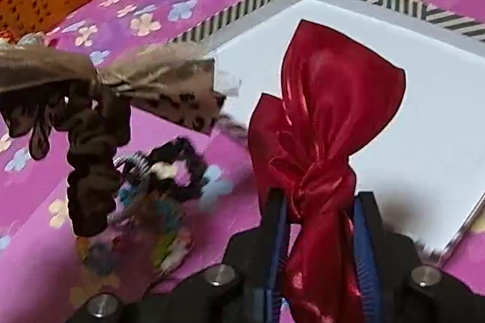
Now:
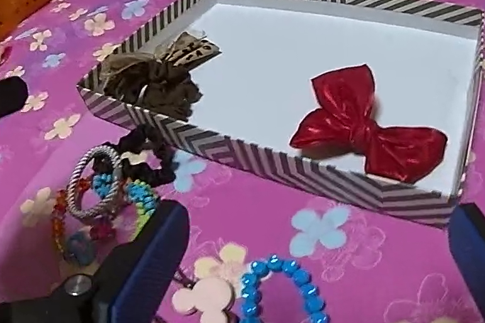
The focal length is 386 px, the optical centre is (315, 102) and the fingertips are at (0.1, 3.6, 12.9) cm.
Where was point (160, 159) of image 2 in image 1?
[190, 174]
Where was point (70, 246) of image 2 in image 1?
[91, 254]
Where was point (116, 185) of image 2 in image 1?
[141, 198]
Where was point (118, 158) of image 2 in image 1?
[147, 170]
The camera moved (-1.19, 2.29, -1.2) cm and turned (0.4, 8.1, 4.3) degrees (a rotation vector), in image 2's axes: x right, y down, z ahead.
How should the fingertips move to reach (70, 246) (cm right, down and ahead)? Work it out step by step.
In image 1: (91, 254)
Lens distortion: too large to triangulate
Estimated depth ≈ 21.3 cm
Right of the camera ≈ -16.8 cm
Down from the camera ≈ 9.9 cm
Offset = (right, down, depth) - fingertips = (-16.8, 9.9, 21.3) - (0.1, 3.6, 12.9) = (-16.9, 6.3, 8.4) cm
Between the fingers? no
